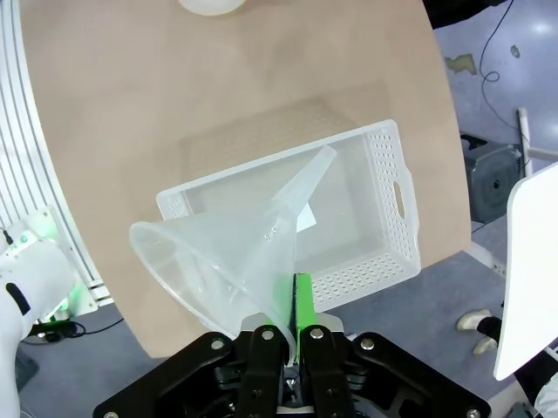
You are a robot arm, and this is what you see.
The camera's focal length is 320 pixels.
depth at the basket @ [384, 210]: 44 centimeters
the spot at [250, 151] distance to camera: 41 centimeters
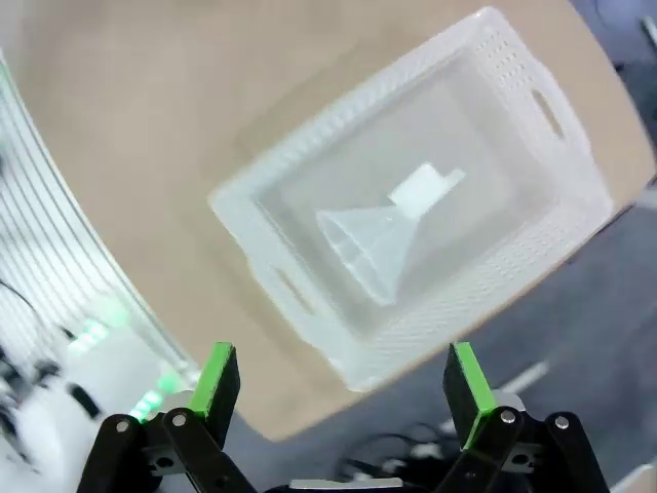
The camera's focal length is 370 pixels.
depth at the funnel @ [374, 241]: 36 centimeters
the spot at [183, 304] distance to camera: 38 centimeters
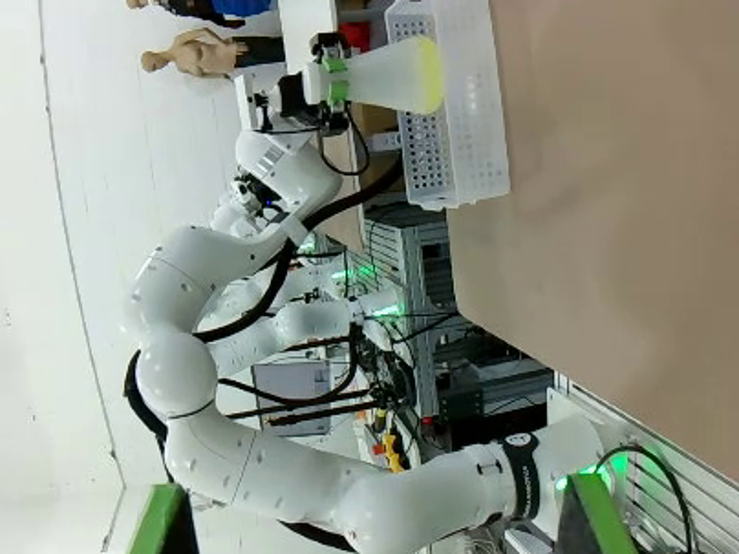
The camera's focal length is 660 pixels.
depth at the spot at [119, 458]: 440 centimeters
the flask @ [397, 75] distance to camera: 81 centimeters
